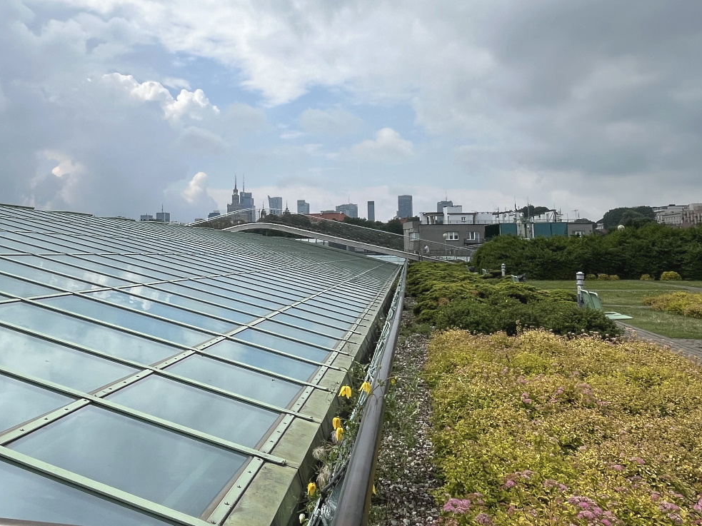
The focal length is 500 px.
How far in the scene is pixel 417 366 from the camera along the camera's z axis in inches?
399

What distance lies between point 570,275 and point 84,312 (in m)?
39.7

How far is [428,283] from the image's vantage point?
73.5 feet

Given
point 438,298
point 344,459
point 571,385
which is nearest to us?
point 344,459

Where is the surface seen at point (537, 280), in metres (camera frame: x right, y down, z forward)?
(14.59, 1.35, 38.96)

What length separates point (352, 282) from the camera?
15.5 meters

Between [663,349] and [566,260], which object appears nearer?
[663,349]

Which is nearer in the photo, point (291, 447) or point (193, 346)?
point (291, 447)

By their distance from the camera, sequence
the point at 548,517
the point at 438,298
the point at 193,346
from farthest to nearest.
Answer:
the point at 438,298 > the point at 193,346 > the point at 548,517

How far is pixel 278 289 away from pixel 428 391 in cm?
376

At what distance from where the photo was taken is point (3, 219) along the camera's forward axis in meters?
13.1

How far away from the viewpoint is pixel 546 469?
16.4 ft

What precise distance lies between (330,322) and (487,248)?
33538 millimetres

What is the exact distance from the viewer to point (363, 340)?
7558mm

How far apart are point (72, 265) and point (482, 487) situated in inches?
277

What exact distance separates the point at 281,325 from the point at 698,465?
509cm

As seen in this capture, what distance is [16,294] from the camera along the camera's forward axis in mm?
5499

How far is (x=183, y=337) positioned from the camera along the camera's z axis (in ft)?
17.2

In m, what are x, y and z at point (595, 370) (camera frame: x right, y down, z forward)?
(4.31, 1.89, 8.78)

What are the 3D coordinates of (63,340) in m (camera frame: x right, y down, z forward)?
(-2.44, 0.66, 4.23)

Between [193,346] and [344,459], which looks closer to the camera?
[344,459]

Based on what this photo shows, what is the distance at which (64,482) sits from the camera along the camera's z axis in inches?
93.1

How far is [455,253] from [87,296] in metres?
38.4
